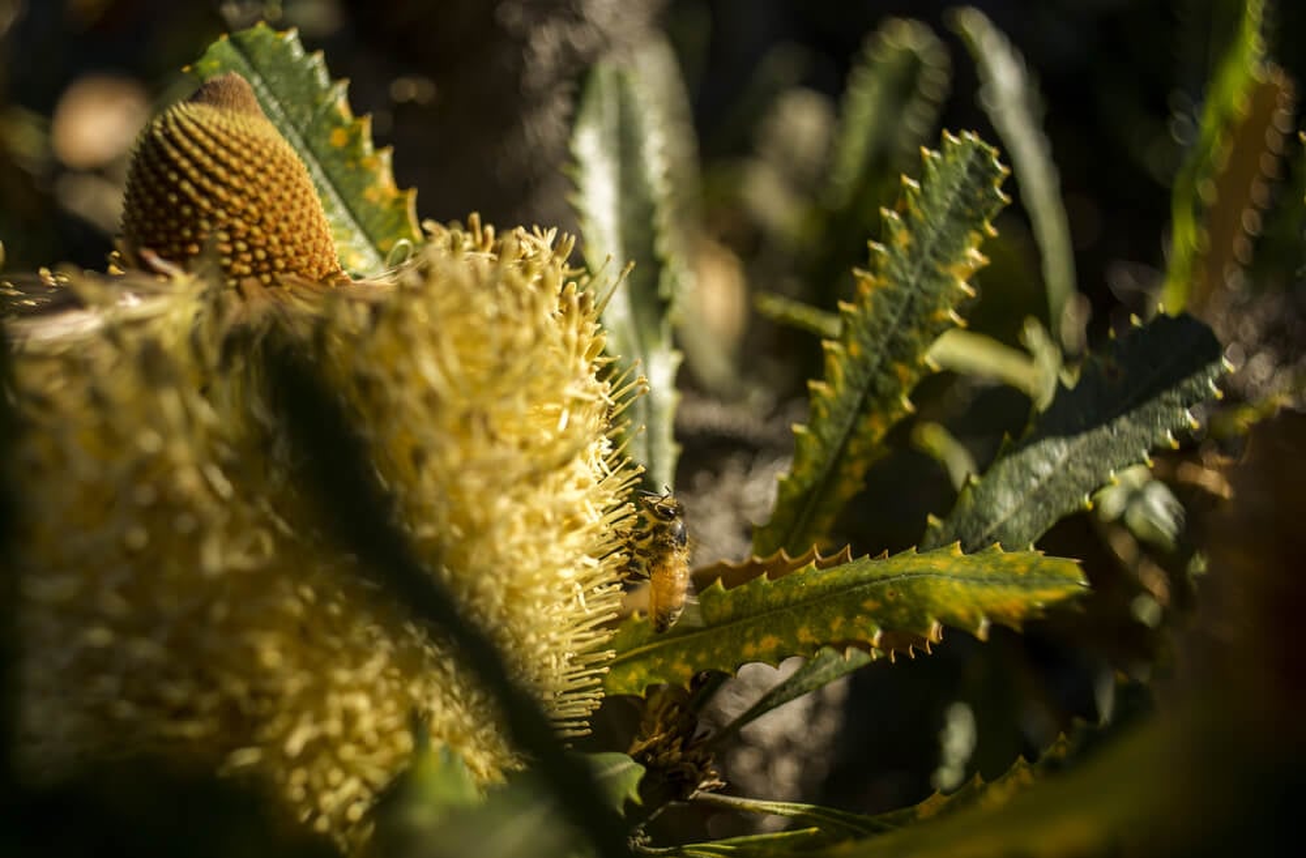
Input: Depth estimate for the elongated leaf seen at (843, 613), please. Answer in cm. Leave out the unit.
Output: 15.0
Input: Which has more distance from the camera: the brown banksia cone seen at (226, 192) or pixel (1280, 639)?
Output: brown banksia cone seen at (226, 192)
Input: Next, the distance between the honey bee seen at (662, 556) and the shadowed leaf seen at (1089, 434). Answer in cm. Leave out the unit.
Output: 5.4
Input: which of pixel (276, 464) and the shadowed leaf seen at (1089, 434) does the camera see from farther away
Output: shadowed leaf seen at (1089, 434)
